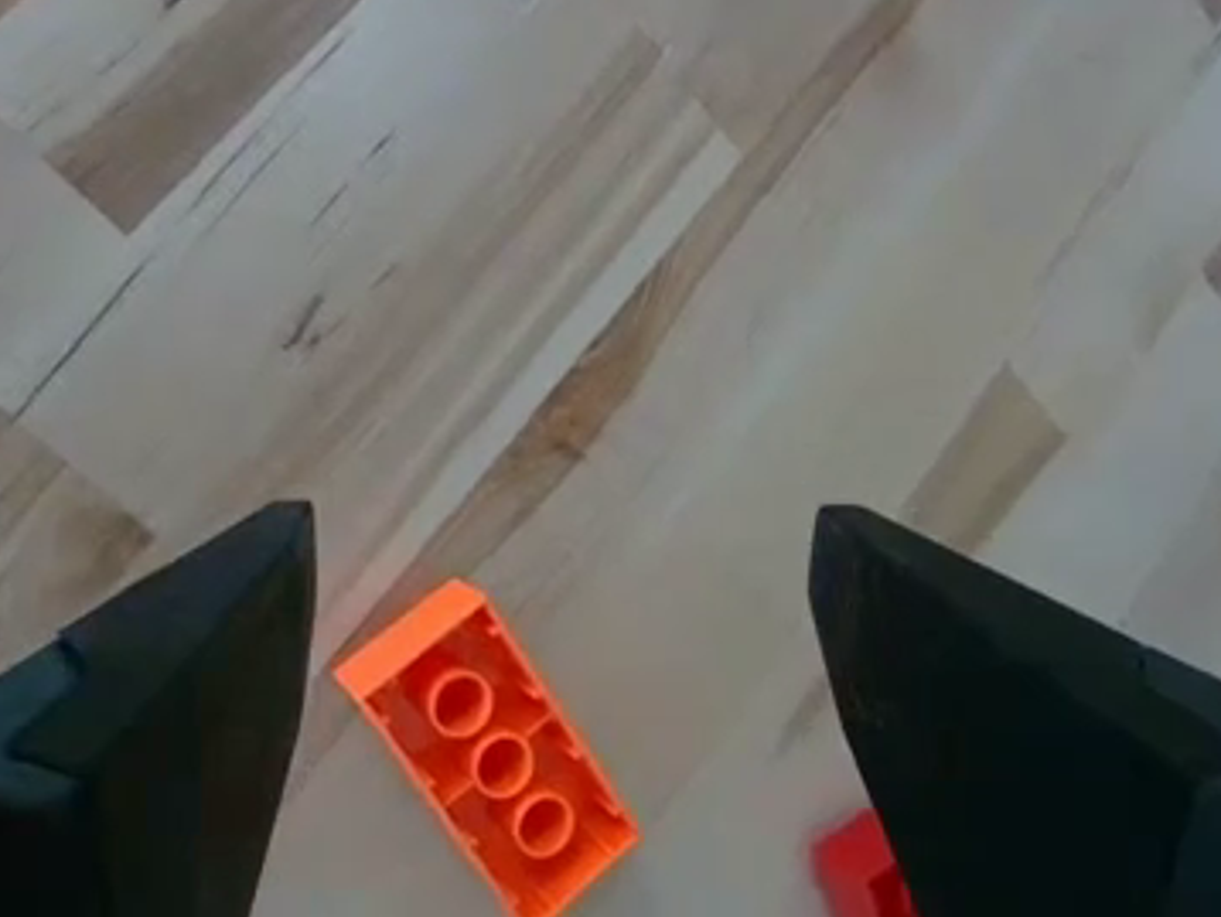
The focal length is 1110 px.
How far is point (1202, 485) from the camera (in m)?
0.322
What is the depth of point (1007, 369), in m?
0.295
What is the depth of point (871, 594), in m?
0.093
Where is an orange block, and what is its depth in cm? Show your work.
Pixel: (441, 680)
Edge pixels: (399, 622), (589, 880)
Apparent span = √((589 − 399)² + (880 − 622)²) = 320 px
Physical span ≈ 6.7 cm
Distance = focal length × physical span ÷ apparent span = 1110 × 6.7 ÷ 320 = 23.2 cm
